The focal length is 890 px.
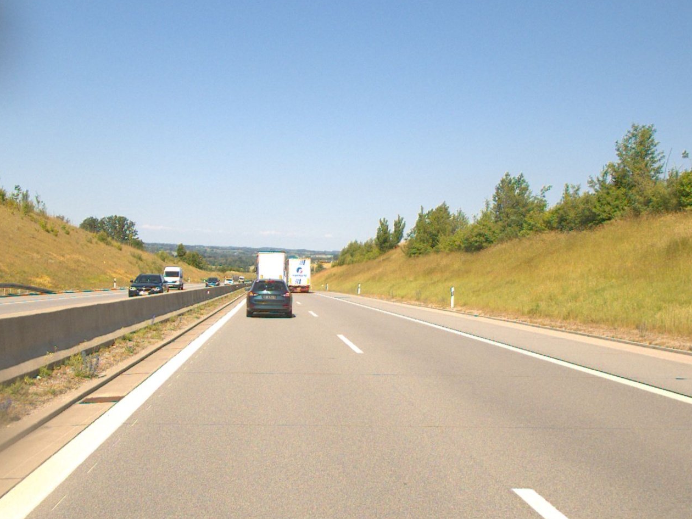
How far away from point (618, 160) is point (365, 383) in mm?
44120

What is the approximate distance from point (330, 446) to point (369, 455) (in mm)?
465

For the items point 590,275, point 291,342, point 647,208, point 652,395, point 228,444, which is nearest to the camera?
point 228,444

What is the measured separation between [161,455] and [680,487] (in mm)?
4166

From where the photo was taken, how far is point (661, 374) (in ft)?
49.7

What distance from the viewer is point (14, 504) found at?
19.0 ft

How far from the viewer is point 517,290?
45.3 m

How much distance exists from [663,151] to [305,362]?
41.1 metres

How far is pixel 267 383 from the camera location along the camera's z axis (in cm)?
1282

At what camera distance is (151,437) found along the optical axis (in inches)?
329

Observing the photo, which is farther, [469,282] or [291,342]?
[469,282]

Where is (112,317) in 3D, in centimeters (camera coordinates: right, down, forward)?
(-509, 120, 1907)

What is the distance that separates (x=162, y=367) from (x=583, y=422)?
25.0 feet

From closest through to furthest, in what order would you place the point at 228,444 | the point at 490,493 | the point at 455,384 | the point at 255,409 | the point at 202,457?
1. the point at 490,493
2. the point at 202,457
3. the point at 228,444
4. the point at 255,409
5. the point at 455,384

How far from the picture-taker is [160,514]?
5822 millimetres

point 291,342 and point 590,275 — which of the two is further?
point 590,275

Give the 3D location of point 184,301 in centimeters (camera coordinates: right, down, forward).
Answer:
(-644, 159, 3493)

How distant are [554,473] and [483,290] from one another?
44642mm

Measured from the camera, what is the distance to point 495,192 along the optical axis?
78.1m

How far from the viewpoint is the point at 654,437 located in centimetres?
910

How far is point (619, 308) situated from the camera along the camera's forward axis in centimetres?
2935

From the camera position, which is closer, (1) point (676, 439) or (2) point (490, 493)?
(2) point (490, 493)

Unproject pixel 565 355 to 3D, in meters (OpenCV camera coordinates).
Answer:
(4.53, 1.90, 18.58)
